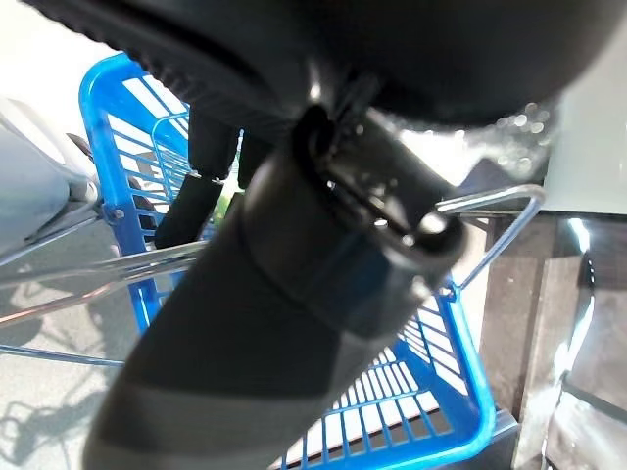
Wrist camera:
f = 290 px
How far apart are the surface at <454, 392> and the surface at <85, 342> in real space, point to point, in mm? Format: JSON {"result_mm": 493}
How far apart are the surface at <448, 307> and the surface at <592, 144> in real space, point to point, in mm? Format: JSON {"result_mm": 596}
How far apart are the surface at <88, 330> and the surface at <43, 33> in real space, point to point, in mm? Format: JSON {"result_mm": 401}
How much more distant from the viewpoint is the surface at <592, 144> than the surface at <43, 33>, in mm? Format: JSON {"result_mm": 195}
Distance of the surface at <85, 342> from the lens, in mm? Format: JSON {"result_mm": 435}
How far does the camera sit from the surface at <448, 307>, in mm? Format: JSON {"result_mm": 221}
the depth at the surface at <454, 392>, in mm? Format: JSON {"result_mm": 248}
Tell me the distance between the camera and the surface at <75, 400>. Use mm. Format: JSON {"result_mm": 438}
